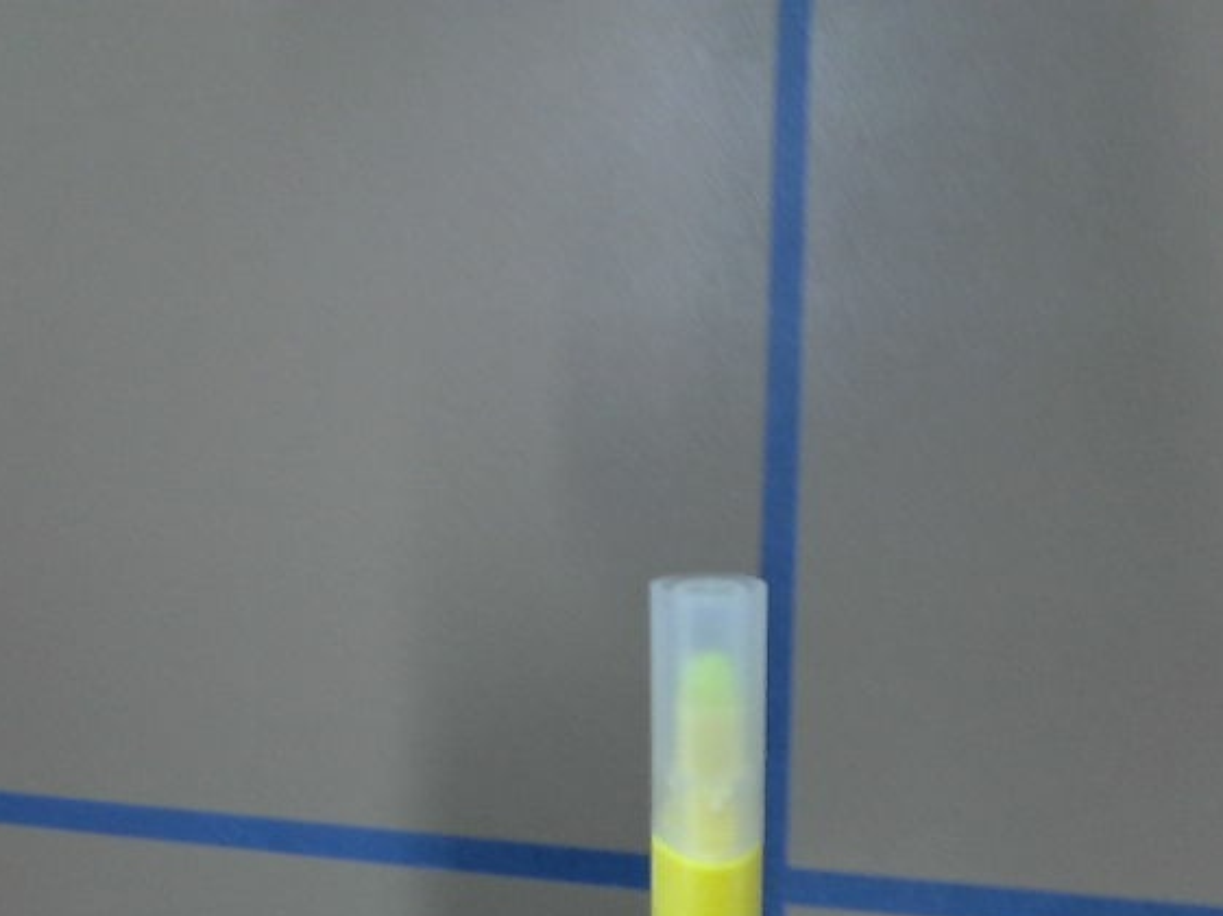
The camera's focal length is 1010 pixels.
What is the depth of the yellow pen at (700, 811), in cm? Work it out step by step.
Physical size ~ 1.5 cm
Opposite edges: (652, 811), (761, 811)
Size in the image = 761 - 652 = 109 px
Distance = focal length * physical size / size in the image = 1010 * 1.5 / 109 = 13.9 cm
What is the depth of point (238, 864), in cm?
30.4
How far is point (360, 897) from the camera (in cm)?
29.8
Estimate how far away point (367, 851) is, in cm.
29.9
